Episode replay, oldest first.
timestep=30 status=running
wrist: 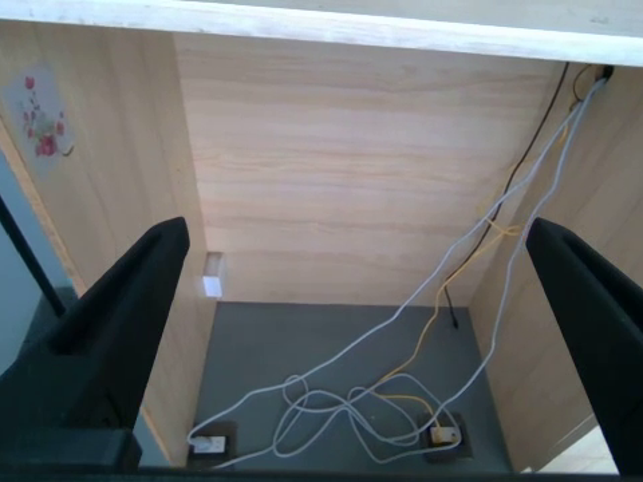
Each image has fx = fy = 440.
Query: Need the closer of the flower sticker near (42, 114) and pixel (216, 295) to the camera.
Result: flower sticker near (42, 114)
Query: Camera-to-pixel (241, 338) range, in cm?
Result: 119.7
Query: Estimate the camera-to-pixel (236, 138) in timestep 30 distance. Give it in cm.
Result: 90.6
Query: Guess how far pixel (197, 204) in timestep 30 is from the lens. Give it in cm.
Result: 98.6
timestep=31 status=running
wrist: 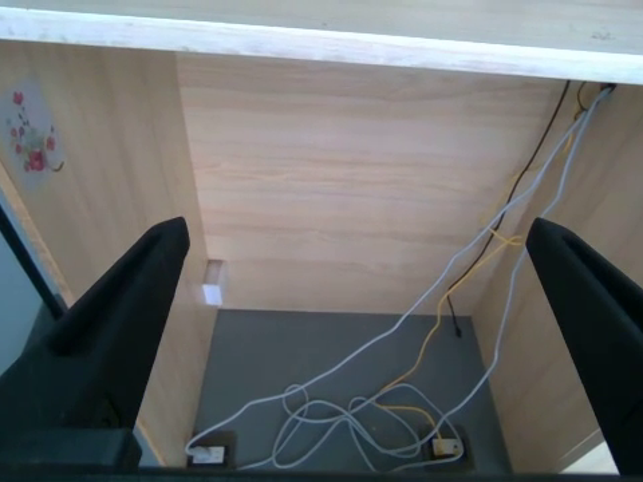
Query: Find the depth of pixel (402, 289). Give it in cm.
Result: 120.8
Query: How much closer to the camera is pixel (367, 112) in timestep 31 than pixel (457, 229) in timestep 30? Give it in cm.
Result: 24.5
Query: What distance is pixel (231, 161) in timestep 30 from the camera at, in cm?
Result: 94.2
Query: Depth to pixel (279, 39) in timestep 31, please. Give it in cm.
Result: 28.1
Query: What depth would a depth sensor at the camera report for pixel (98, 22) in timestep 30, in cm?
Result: 29.6
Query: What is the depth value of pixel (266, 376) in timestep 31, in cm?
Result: 113.6
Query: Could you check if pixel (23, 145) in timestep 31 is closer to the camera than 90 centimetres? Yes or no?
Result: yes
